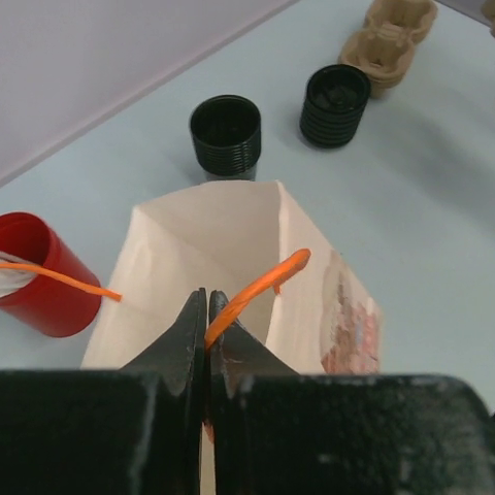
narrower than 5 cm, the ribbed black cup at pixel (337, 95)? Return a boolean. false
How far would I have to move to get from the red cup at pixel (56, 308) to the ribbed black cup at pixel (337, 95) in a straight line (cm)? approx. 48.9 cm
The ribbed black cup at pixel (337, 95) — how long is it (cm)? approx. 11.9 cm
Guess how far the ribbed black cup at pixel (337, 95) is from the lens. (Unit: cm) approx. 59.2 cm
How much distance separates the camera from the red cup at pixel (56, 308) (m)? approx. 0.470 m
